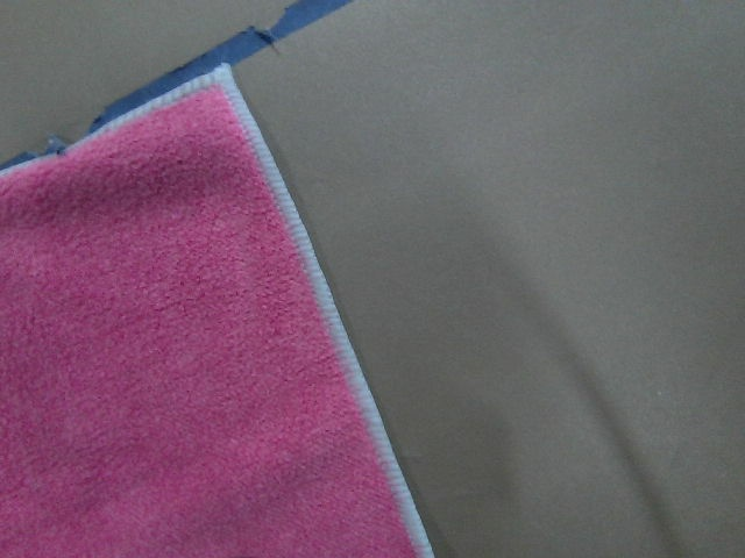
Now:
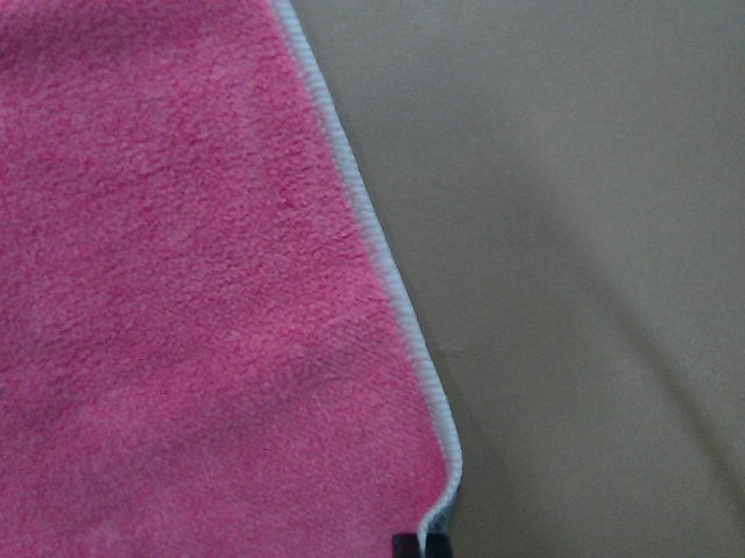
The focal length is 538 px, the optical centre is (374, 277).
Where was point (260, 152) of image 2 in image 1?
[253, 290]
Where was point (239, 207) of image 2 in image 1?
[236, 335]
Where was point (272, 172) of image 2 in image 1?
[264, 306]
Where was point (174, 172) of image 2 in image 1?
[183, 307]
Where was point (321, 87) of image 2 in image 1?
[304, 237]
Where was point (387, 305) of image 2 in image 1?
[359, 416]
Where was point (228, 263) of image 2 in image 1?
[228, 382]
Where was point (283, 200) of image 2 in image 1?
[273, 329]
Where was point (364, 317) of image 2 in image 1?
[340, 428]
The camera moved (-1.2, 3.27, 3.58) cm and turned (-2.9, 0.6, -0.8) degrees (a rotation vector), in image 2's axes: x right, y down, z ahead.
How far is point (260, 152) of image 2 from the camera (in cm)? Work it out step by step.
Match in image 1: (253, 290)
Lens distortion: small
Corrected for the turn = (253, 290) rotated by (2.9, -0.6, 0.8) degrees = (247, 261)
Parallax in y = 261 - 152 = 109 px
Pixels from centre = 261 - 277 = -16 px
Depth = (focal length · move down - pixels from centre · move ahead) / parallax = (538 · 3.27 - (-16) · 3.58) / 109 = (1759.26 - (-57.28)) / 109 = 1816.54 / 109 = 16.7 cm
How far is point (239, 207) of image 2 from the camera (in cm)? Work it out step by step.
Match in image 1: (236, 335)
Lens distortion: small
Corrected for the turn = (236, 335) rotated by (2.9, -0.6, 0.8) degrees = (230, 306)
Parallax in y = 306 - 207 = 99 px
Pixels from centre = 306 - 277 = 29 px
Depth = (focal length · move down - pixels from centre · move ahead) / parallax = (538 · 3.27 - 29 · 3.58) / 99 = (1759.26 - 103.82) / 99 = 1655.44 / 99 = 16.7 cm
